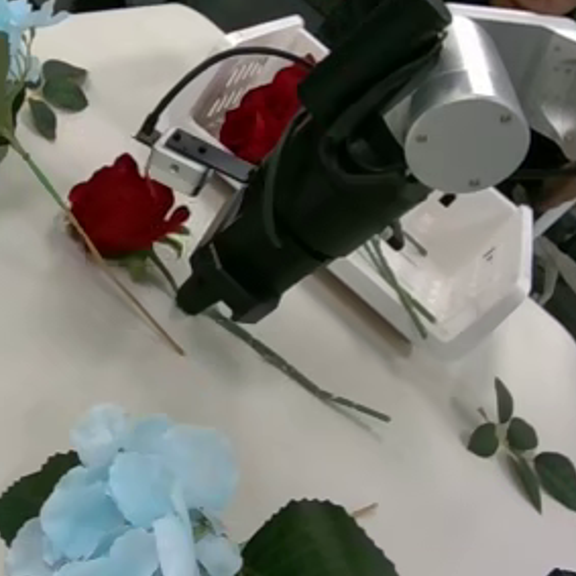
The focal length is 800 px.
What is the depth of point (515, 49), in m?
0.479
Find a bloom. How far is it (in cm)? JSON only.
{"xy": [133, 574], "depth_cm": 34.0}
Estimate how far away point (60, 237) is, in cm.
59.2
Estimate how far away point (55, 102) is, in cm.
72.8
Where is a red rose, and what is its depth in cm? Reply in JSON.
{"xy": [121, 208], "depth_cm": 57.9}
